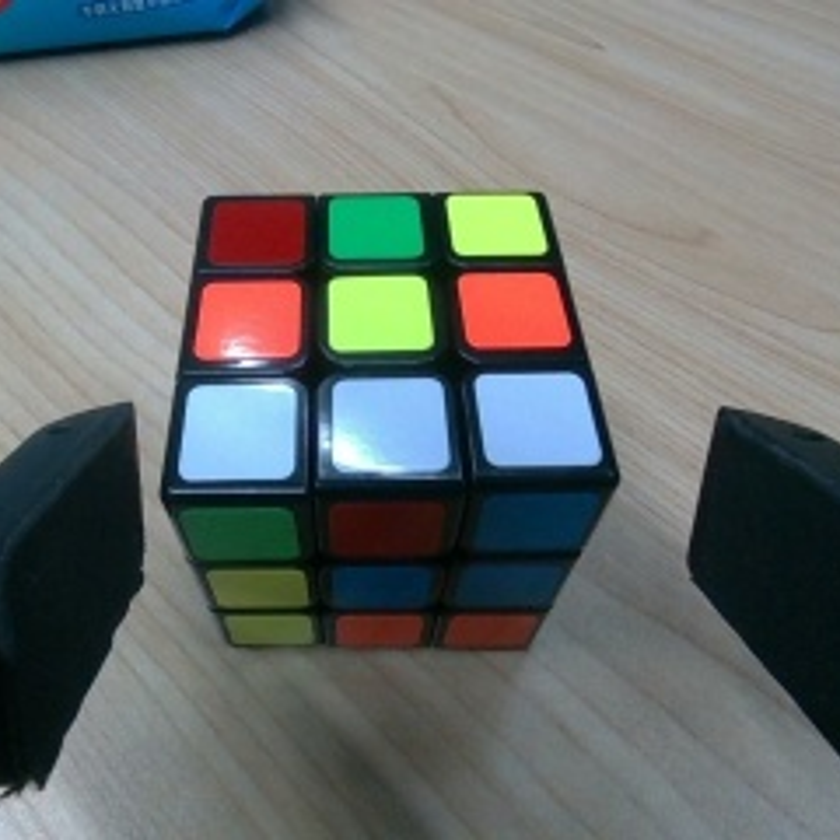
Can I get the width of the puzzle cube?
(A) 85 mm
(B) 26 mm
(C) 47 mm
-> C
